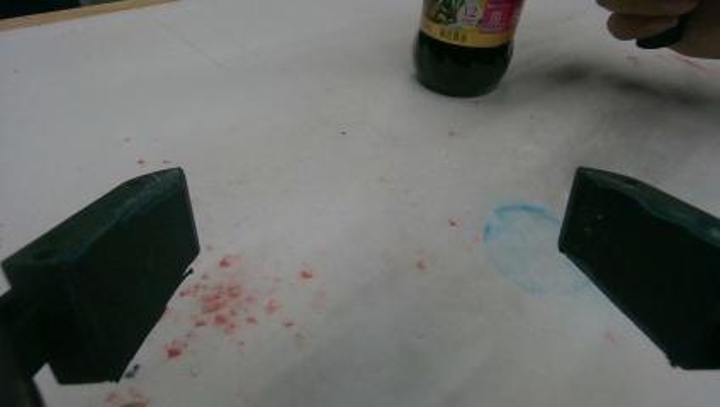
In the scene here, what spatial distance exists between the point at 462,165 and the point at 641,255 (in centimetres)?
17.5

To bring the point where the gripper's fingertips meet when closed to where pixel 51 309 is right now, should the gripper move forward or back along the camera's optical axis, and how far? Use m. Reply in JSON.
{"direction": "back", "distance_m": 0.056}

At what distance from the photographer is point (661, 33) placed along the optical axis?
0.289m

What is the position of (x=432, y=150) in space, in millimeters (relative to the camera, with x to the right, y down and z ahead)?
(49, -37, 251)

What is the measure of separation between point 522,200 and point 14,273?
22.8 centimetres

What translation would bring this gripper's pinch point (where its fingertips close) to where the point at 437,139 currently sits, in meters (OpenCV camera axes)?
(0.049, -0.040, 0.151)

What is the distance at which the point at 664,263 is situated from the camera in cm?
6.7

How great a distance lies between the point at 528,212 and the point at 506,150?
58mm

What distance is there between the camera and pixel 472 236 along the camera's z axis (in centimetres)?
20.3

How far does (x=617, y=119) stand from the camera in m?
0.296

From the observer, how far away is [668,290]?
0.219 ft

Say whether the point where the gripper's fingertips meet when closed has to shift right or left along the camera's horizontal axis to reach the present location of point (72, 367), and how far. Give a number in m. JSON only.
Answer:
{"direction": "left", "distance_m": 0.048}

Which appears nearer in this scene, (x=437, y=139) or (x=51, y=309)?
(x=51, y=309)

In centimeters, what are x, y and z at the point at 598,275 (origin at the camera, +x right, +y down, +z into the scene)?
(5.2, 1.6, 8.0)

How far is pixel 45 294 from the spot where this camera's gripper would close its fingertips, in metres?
0.077

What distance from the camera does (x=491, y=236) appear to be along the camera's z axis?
0.204 metres

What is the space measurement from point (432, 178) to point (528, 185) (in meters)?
0.063

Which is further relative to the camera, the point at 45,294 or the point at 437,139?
the point at 437,139

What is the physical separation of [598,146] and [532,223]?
0.350ft

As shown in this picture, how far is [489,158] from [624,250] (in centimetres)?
18.4

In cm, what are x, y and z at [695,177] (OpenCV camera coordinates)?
(22.8, -1.8, 24.9)

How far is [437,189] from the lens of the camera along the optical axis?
0.226 meters

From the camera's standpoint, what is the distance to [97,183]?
0.199 m

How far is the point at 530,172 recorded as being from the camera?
24.3 centimetres
